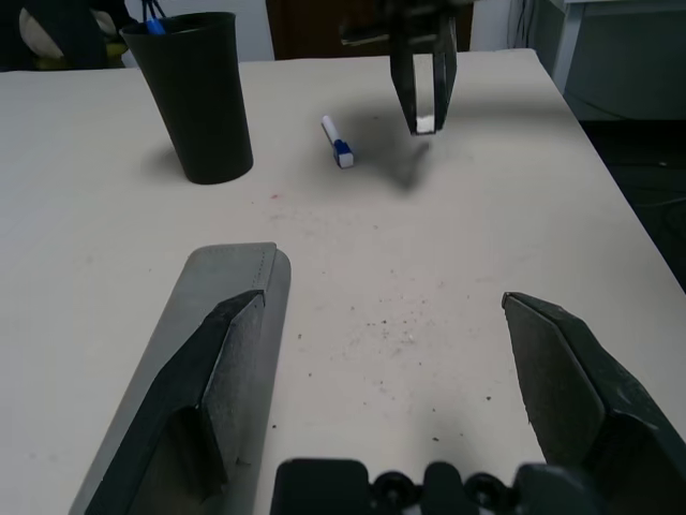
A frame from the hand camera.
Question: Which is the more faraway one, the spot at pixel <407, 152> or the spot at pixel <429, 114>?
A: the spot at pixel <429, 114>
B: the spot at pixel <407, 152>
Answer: B

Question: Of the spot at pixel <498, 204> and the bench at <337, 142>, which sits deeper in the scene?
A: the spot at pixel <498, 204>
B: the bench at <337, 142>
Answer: B

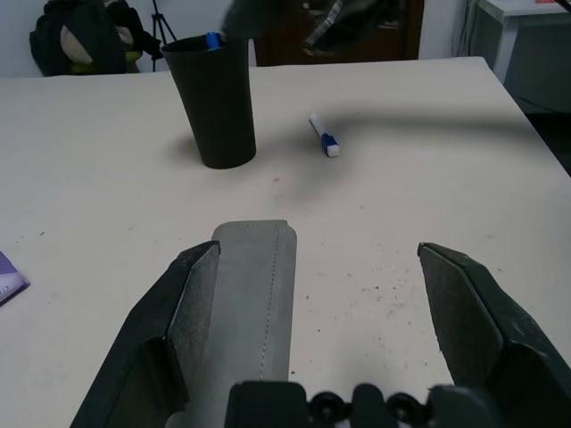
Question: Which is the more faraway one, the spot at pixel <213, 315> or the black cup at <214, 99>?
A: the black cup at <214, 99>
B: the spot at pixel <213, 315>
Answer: A

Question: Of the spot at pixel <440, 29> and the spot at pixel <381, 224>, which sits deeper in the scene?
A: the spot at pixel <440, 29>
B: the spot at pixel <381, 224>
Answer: A

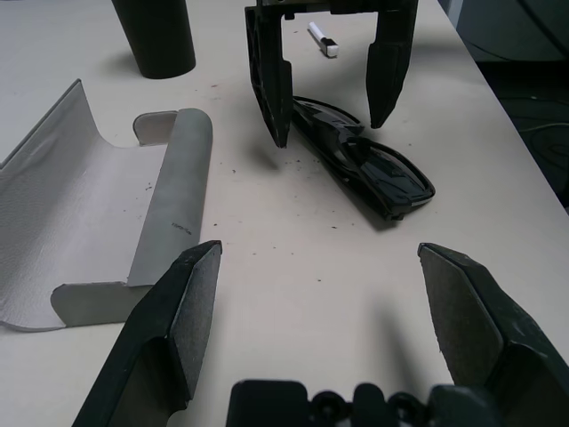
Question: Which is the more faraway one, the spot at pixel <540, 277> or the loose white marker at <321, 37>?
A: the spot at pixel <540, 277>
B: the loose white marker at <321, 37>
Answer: B

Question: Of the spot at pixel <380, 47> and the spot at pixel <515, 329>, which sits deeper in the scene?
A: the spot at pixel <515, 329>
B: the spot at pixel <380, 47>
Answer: B

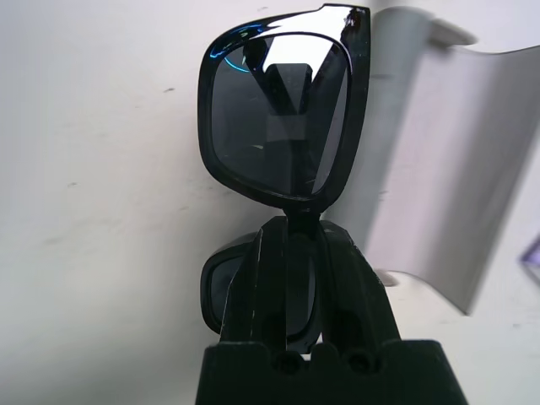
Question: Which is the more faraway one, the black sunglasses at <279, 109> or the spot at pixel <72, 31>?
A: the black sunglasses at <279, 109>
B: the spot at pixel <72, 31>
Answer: B

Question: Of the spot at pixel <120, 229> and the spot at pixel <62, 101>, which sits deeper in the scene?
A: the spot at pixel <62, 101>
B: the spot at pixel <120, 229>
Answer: B

